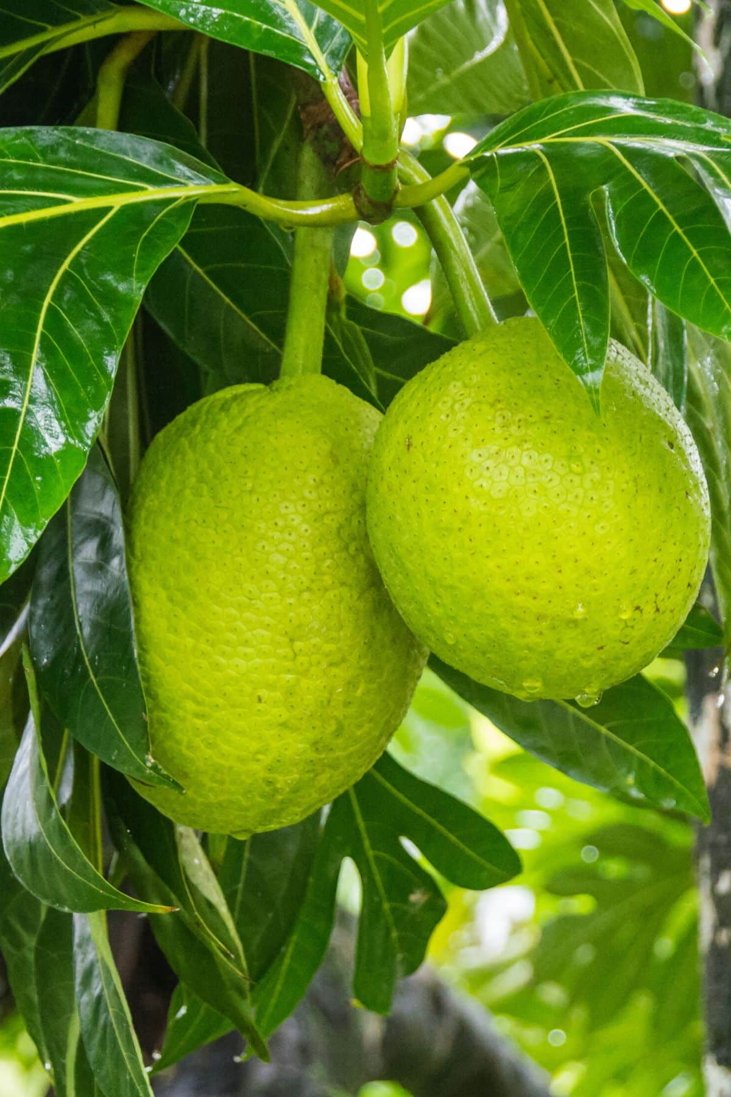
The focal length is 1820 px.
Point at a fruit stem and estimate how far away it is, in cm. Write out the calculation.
Location: (308, 276)
Edge pixels: (301, 373), (310, 142)
Size in pixels = √((310 - 301)² + (373 - 142)²) = 231 px
Real size ≈ 10.3 cm
Depth = focal length · real size / size in pixels = 1820 · 10.3 / 231 = 81.2 cm
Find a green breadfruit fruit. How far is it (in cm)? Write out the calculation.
Location: (263, 607)
Edge pixels: (260, 386), (267, 827)
Size in pixels = √((267 - 260)² + (827 - 386)²) = 441 px
Real size ≈ 18.1 cm
Depth = focal length · real size / size in pixels = 1820 · 18.1 / 441 = 74.7 cm
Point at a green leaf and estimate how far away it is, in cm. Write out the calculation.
Location: (91, 629)
Edge pixels: (91, 451), (108, 763)
Size in pixels = √((108 - 91)² + (763 - 451)²) = 312 px
Real size ≈ 13.0 cm
Depth = focal length · real size / size in pixels = 1820 · 13.0 / 312 = 75.8 cm
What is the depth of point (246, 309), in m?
0.876
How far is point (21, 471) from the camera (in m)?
0.641
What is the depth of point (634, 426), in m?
0.698
